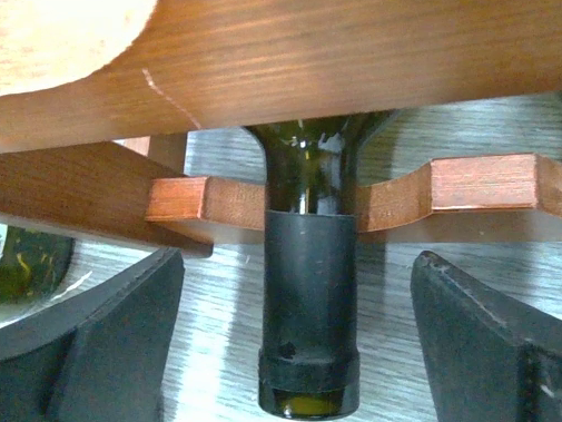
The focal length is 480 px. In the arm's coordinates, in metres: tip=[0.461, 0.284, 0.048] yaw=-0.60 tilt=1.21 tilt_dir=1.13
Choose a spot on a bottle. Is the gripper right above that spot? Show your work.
Bottle: pixel (309, 363)
Spot straight below the gripper: (292, 261)
Offset right in the picture: about 0.010 m
Offset up in the picture: about -0.030 m
Picture right, in the arm's axes = (cos(yaw), sin(yaw)) = (cos(-0.60), sin(-0.60)) = (0.825, -0.565)
Picture up, in the arm's axes = (-sin(yaw), cos(yaw)) = (0.565, 0.825)
Move = offset right * picture right + offset up * picture up = 0.010 * (0.825, -0.565) + (-0.030) * (0.565, 0.825) = (-0.009, -0.030) m
Target = tip + move = (0.461, 0.284) + (-0.009, -0.030) = (0.452, 0.254) m
Length of the move = sqrt((-0.009)^2 + (-0.030)^2) = 0.031 m
Lined up (within 0.02 m)? 0.031 >= 0.02, so no
